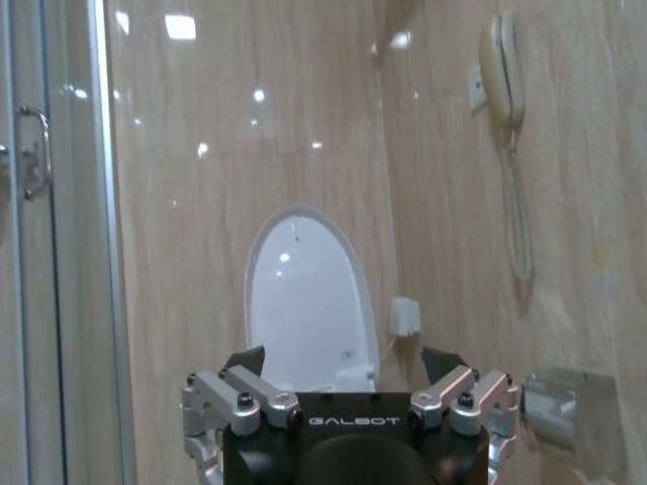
If I'm looking through this camera, how far away is the spot at pixel <181, 370>? No need to be exact.
Roughly 1.07 m.

If I'm looking through this camera, how far away is the spot at pixel <174, 409>? No need to be exact.
Roughly 1.07 m.

How much distance lies between the spot at pixel <181, 370> and the spot at pixel <174, 409>, point to point? No need to be exact.
Roughly 0.10 m.

